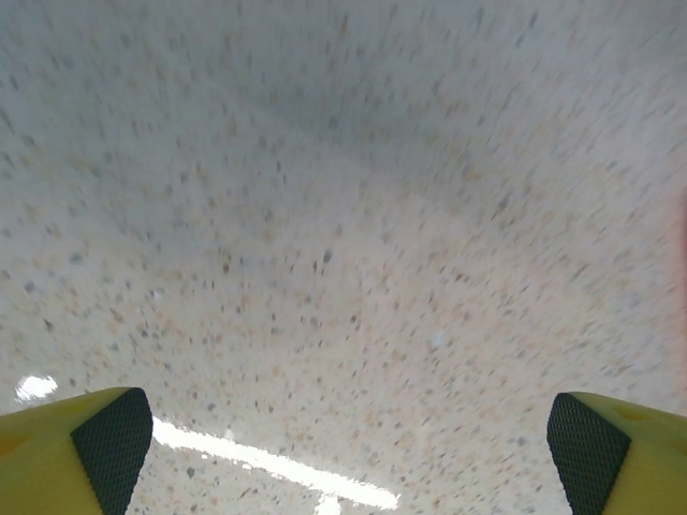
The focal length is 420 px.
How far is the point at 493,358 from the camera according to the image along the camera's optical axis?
0.652 feet

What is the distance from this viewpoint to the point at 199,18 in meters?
0.156

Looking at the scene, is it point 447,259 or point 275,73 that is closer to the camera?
point 275,73

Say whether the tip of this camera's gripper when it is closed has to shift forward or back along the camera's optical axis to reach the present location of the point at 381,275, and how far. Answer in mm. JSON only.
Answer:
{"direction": "forward", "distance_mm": 89}

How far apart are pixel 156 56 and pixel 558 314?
21.0 cm

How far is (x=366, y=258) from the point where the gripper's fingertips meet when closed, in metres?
0.093

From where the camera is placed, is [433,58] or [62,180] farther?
[433,58]

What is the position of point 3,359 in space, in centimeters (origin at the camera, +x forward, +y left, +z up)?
(15.1, 12.4, -3.8)

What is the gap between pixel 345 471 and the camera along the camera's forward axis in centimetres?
18.6

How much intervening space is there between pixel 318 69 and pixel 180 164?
0.218 feet

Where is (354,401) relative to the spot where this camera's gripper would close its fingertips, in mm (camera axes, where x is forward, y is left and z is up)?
(91, -4, -30)

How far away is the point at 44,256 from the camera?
0.497 ft

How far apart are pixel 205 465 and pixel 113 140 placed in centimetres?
13.4

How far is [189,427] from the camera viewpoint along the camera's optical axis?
0.169 metres

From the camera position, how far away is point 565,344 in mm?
208

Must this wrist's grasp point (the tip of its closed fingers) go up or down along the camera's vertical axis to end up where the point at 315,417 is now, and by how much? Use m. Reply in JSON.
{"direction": "down", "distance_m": 0.036}

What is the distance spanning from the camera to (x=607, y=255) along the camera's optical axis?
0.684ft

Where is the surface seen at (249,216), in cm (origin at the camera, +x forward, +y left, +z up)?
(16.7, 3.7, 1.6)

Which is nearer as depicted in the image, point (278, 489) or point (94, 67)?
point (94, 67)

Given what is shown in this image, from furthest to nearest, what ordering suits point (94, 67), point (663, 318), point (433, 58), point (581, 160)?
point (663, 318), point (581, 160), point (433, 58), point (94, 67)

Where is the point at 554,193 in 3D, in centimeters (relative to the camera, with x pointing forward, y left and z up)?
(19.8, -10.1, 3.0)

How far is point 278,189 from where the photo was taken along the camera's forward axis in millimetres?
168

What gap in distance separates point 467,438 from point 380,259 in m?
0.098

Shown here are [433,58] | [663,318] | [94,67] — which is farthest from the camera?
[663,318]

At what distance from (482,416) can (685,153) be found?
17.1 cm

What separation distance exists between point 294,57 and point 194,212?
0.073 meters

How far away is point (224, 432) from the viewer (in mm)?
172
